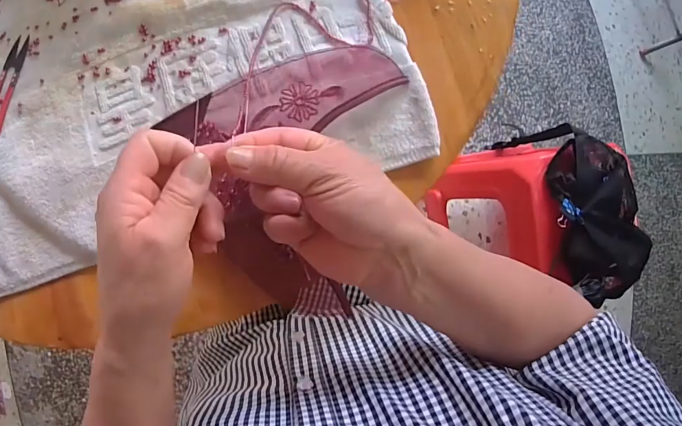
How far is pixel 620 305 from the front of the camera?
124.6cm

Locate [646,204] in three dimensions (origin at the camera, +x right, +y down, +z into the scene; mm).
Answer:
(1084, -18, 1197)

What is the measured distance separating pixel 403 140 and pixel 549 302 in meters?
0.16

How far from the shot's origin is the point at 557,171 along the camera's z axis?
62.7 cm

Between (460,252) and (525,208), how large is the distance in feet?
1.57

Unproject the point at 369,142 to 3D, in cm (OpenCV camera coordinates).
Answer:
(2.2, -5.2, 31.7)

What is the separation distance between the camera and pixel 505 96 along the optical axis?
113.8 centimetres

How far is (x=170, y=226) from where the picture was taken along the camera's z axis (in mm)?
189

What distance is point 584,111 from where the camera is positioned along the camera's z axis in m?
1.17

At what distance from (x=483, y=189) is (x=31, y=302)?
0.74 meters

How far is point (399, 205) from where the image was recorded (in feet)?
0.74

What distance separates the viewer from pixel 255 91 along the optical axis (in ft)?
1.01

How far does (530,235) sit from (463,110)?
1.306ft

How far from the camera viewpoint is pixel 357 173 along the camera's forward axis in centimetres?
21.9

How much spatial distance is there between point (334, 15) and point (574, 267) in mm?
531

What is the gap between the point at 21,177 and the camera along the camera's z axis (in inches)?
10.51

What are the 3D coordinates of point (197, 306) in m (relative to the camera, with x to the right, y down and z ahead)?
(-0.109, 0.073, 0.308)
